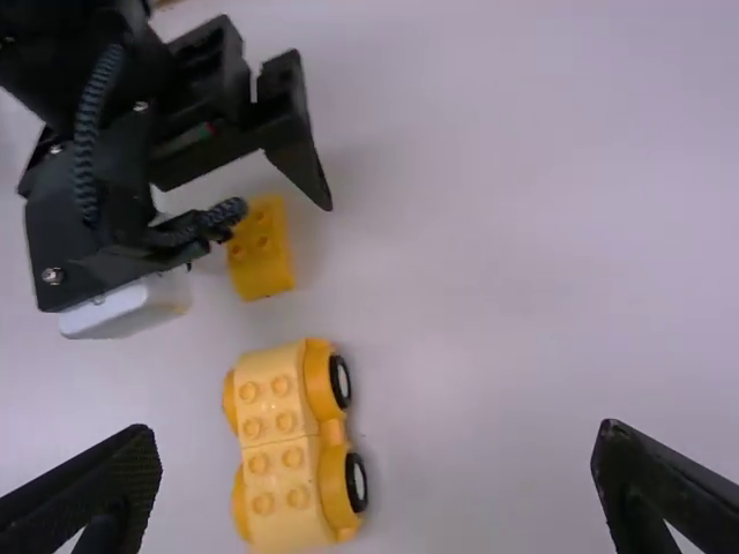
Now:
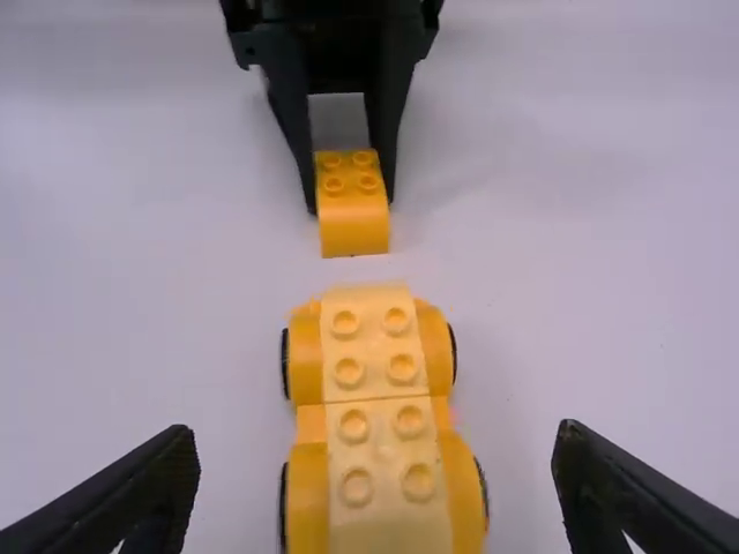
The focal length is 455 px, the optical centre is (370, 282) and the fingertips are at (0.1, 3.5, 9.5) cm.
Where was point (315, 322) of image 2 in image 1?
[233, 390]
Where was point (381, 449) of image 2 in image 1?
[275, 478]
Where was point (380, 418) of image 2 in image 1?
[274, 457]
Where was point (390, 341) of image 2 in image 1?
[277, 401]
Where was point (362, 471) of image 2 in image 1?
[264, 494]
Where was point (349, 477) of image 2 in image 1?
[256, 499]
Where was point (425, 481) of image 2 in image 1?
[302, 496]
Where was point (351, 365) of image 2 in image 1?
[253, 423]
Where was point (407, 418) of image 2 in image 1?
[290, 455]
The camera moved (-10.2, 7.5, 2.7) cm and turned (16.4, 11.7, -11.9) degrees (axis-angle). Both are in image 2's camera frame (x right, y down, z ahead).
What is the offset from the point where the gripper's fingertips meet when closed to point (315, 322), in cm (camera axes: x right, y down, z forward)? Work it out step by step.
Match in image 1: (233, 390)
Lens distortion: small
Corrected for the turn = (233, 390) rotated by (-16.4, -11.7, 11.9) degrees = (60, 511)
Disparity in x = 60 - 315 = -255 px
Pixels from centre = 60 - 370 = -310 px
Depth = (focal length · move right - pixels from centre · move ahead) / disparity = (455 · (-10.2) - (-310) · 2.7) / (-255) = (-4641 - (-837)) / (-255) = -3804 / (-255) = 14.9 cm
Right of the camera = (x - centre x) · depth / focal length = (315 - 370) · 14.9 / 455 = -1.8 cm
Down from the camera = (y - centre y) · depth / focal length = (322 - 282) · 14.9 / 455 = 1.3 cm
Offset = (right, down, depth) - fingertips = (-1.8, 1.3, 14.9) - (0.1, 3.5, 9.5) = (-1.9, -2.2, 5.4) cm
Would closing now pinch that exact spot? no
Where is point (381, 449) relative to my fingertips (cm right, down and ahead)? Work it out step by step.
Match in image 1: (275, 478)
Lens distortion: small
Corrected for the turn = (275, 478) rotated by (-16.4, -11.7, 11.9) degrees = (75, 642)
Disparity in x = 75 - 381 = -306 px
Pixels from centre = 75 - 370 = -295 px
Depth = (focal length · move right - pixels from centre · move ahead) / disparity = (455 · (-10.2) - (-295) · 2.7) / (-306) = (-4641 - (-796.5)) / (-306) = -3844.5 / (-306) = 12.6 cm
Right of the camera = (x - centre x) · depth / focal length = (381 - 370) · 12.6 / 455 = 0.3 cm
Down from the camera = (y - centre y) · depth / focal length = (449 - 282) · 12.6 / 455 = 4.6 cm
Offset = (right, down, depth) - fingertips = (0.3, 4.6, 12.6) - (0.1, 3.5, 9.5) = (0.2, 1.1, 3.1) cm
Would closing now pinch that exact spot? no
